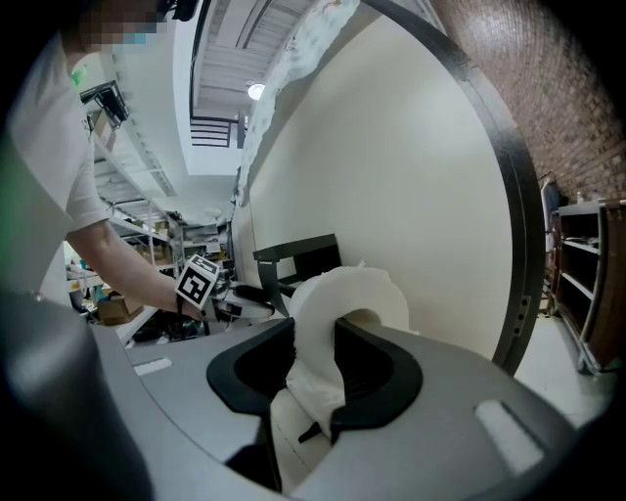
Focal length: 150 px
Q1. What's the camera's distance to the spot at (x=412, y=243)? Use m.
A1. 0.145

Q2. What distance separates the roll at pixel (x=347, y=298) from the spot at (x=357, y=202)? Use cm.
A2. 14.4

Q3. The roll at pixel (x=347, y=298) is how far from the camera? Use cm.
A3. 10.6

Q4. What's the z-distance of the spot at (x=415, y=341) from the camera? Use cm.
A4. 6.4

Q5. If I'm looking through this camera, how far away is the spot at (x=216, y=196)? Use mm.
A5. 2899

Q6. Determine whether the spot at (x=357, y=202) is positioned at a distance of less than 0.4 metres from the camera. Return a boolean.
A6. true

